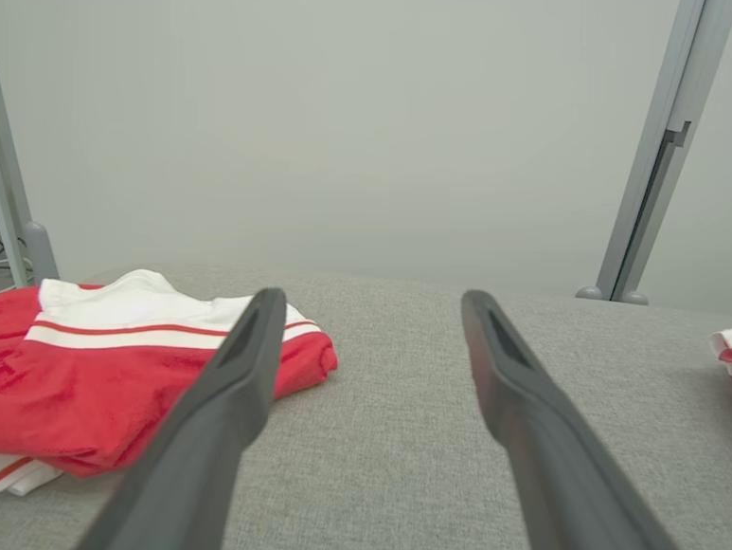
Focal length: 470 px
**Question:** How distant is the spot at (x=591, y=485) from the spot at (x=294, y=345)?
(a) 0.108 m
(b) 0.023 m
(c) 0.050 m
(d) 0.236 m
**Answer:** (d) 0.236 m

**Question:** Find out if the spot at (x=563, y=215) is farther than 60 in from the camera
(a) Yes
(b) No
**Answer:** (b) No

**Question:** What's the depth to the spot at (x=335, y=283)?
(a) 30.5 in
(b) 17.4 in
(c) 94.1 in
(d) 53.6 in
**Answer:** (b) 17.4 in

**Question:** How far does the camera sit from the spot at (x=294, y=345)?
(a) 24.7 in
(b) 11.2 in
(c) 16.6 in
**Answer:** (b) 11.2 in

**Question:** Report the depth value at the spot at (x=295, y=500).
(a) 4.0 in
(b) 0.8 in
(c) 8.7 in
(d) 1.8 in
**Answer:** (c) 8.7 in

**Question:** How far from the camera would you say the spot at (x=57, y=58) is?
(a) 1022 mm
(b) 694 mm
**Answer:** (b) 694 mm

